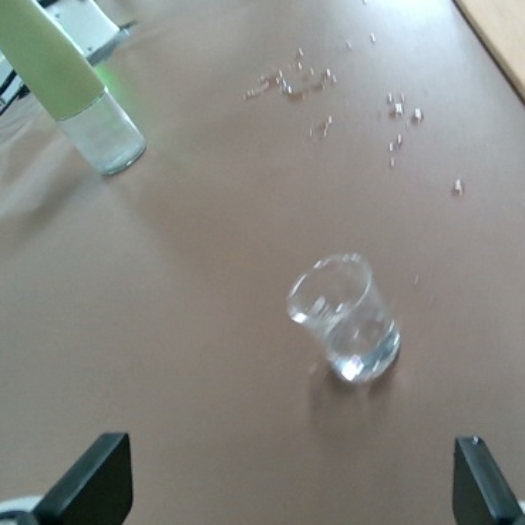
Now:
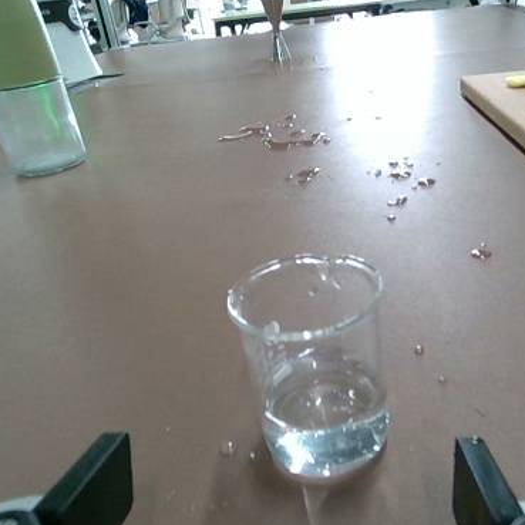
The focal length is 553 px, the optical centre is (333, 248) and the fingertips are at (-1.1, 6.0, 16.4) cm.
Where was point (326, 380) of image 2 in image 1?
[358, 321]
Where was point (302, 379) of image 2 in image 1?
[343, 324]
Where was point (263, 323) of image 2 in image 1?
[314, 301]
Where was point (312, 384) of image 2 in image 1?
[351, 325]
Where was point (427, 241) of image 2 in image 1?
[419, 184]
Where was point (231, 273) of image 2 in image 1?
[286, 242]
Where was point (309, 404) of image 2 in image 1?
[352, 337]
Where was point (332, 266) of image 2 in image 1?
[343, 262]
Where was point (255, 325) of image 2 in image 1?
[308, 310]
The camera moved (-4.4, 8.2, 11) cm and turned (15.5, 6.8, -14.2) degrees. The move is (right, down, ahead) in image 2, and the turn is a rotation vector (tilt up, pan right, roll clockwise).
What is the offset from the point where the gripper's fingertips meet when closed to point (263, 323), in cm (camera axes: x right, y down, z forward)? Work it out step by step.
Same point in image 1: (314, 301)
Lens distortion: small
Without the rotation = (314, 301) rotated by (-15.5, -6.8, 14.2) degrees = (212, 445)
Shift in y = 445 - 323 = 122 px
Pixels from centre = 445 - 248 = 197 px
Depth = (focal length * move down - pixels from centre * move ahead) / shift = (553 * 8.2 - 197 * 11) / 122 = (4534.6 - 2167) / 122 = 2367.6 / 122 = 19.4 cm
Right of the camera = (x - centre x) * depth / focal length = (263 - 333) * 19.4 / 553 = -2.5 cm
Down from the camera = (y - centre y) * depth / focal length = (323 - 248) * 19.4 / 553 = 2.6 cm
Offset = (right, down, depth) - fingertips = (-2.5, 2.6, 19.4) - (-1.1, 6.0, 16.4) = (-1.4, -3.4, 3.0) cm
Between the fingers? no
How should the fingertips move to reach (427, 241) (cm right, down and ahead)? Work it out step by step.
Same point in image 1: (419, 184)
Lens distortion: small
Without the rotation = (419, 184) rotated by (-15.5, -6.8, 14.2) degrees = (348, 348)
Shift in y = 348 - 241 = 107 px
Pixels from centre = 348 - 248 = 100 px
Depth = (focal length * move down - pixels from centre * move ahead) / shift = (553 * 8.2 - 100 * 11) / 107 = (4534.6 - 1100) / 107 = 3434.6 / 107 = 32.1 cm
Right of the camera = (x - centre x) * depth / focal length = (427 - 333) * 32.1 / 553 = 5.5 cm
Down from the camera = (y - centre y) * depth / focal length = (241 - 248) * 32.1 / 553 = -0.4 cm
Offset = (right, down, depth) - fingertips = (5.5, -0.4, 32.1) - (-1.1, 6.0, 16.4) = (6.6, -6.4, 15.7) cm
Between the fingers? no
